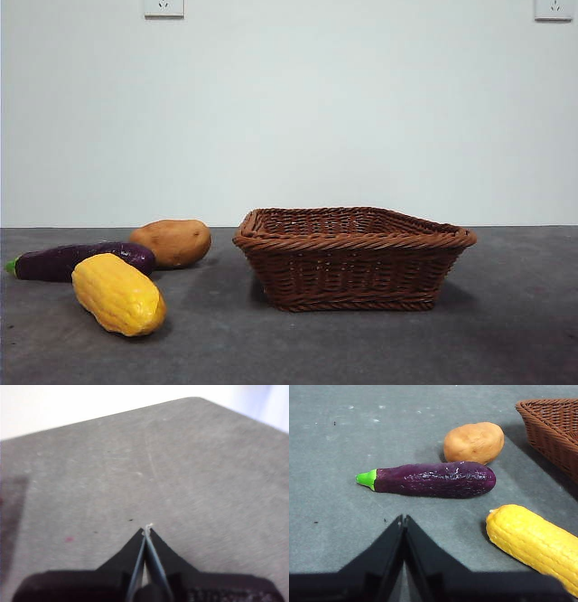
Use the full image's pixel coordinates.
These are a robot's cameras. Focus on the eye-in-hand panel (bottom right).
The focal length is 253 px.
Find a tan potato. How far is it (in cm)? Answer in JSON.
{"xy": [473, 442], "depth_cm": 33.8}
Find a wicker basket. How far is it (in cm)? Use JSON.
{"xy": [553, 430], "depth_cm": 34.5}
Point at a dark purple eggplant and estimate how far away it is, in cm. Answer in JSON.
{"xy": [436, 479], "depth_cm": 29.5}
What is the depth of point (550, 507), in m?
0.311
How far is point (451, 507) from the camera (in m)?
0.300
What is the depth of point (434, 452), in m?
0.405
